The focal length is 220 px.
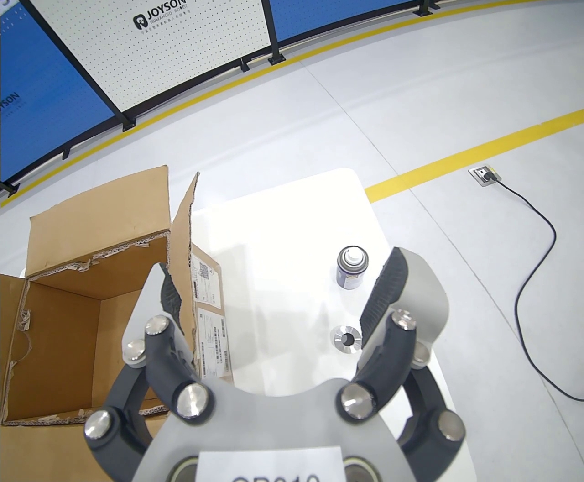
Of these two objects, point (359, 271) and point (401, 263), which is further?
point (359, 271)

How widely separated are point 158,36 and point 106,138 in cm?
101.0

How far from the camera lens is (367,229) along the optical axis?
1.385ft

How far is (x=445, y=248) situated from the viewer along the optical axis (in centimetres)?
91.9

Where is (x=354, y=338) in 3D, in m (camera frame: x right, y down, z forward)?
(0.098, 0.132, 0.312)

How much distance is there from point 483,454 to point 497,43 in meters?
2.687

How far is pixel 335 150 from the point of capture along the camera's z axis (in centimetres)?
131.9

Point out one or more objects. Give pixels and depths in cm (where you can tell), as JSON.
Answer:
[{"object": "dark spray can", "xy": [350, 269], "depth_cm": 31.1}, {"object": "box", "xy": [91, 283], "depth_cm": 40.6}, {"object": "black cable", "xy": [531, 275]}, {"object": "small silver disc", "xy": [346, 338], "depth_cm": 32.0}]

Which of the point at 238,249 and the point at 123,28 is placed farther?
the point at 123,28

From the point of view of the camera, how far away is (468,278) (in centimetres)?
84.7

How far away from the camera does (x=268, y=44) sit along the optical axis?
1788mm

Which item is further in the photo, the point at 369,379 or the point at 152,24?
the point at 152,24

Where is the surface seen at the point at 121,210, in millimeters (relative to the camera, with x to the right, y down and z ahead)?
(-258, -56, 338)

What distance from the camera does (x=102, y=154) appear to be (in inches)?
72.75

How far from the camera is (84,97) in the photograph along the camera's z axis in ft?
5.500

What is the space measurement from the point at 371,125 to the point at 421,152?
0.365 metres

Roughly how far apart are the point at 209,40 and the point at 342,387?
241.1cm

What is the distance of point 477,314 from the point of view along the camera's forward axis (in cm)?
78.6
